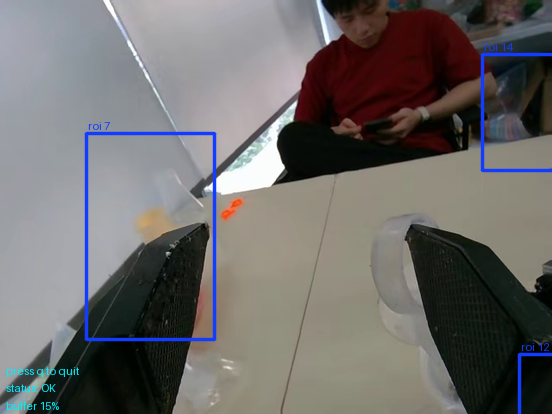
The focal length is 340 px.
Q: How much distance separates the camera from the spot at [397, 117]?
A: 941 millimetres.
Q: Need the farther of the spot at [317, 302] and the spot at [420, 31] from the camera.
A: The spot at [420, 31].
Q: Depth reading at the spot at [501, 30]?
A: 1304 millimetres.
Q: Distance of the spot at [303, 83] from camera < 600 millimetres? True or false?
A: False.
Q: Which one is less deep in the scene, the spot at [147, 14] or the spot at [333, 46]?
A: The spot at [147, 14].
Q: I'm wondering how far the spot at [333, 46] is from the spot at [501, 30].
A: 718 millimetres.
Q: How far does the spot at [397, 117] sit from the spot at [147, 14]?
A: 763 millimetres.
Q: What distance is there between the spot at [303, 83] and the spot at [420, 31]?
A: 405 millimetres.
